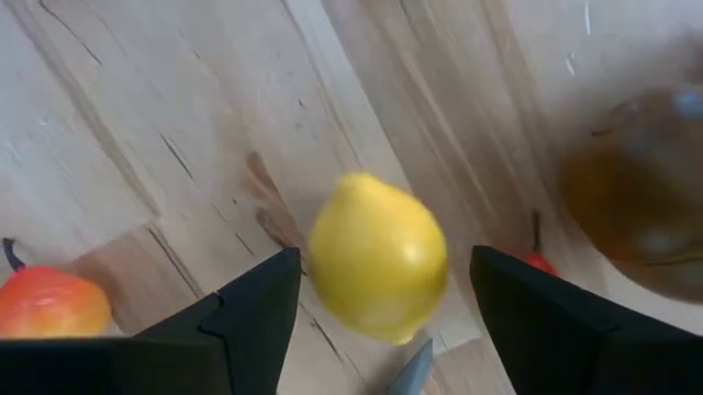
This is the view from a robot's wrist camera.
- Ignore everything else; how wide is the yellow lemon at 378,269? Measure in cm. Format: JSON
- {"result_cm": 4.4}
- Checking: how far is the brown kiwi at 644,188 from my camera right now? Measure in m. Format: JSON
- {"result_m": 0.094}
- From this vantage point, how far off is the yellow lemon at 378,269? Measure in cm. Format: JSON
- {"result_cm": 9.9}
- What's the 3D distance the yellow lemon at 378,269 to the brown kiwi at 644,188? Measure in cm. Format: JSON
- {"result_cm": 7.4}
